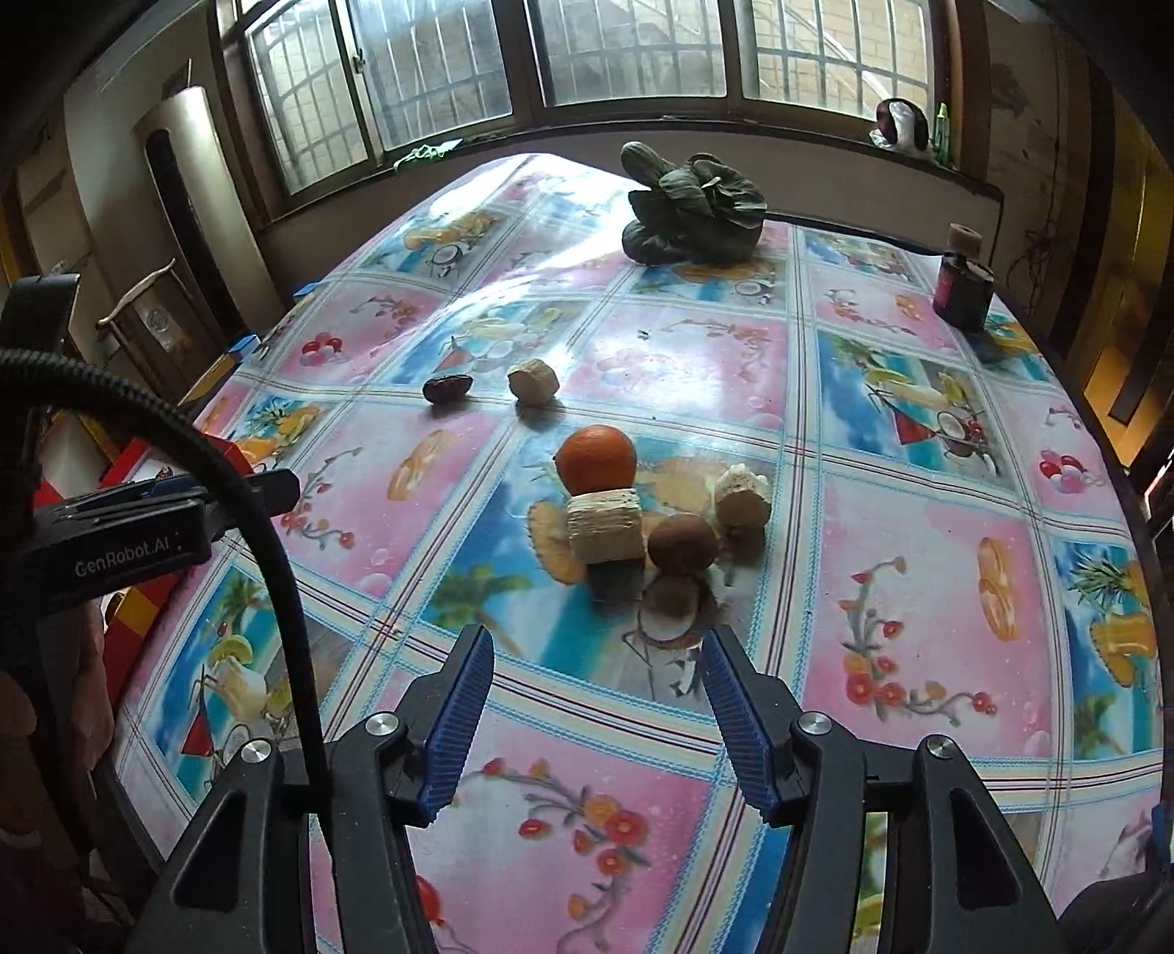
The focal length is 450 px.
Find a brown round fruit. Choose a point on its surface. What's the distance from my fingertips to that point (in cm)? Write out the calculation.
Where the fingertips would meet: pixel (594, 647), depth ≈ 12.9 cm
Brown round fruit: pixel (596, 459), depth ≈ 18.0 cm
Ahead = object depth - fingertip depth = 18.0 - 12.9 = 5.1 cm
Right of the fingertips ≈ 0.1 cm
Down from the fingertips ≈ -6.2 cm
Total distance = sqrt(ahead^2 + right^2 + down^2) = sqrt(5.1^2 + 0.1^2 + (-6.2)^2) = 8.0 cm
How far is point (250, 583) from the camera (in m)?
0.201
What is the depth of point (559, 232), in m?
0.414
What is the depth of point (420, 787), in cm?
6.0
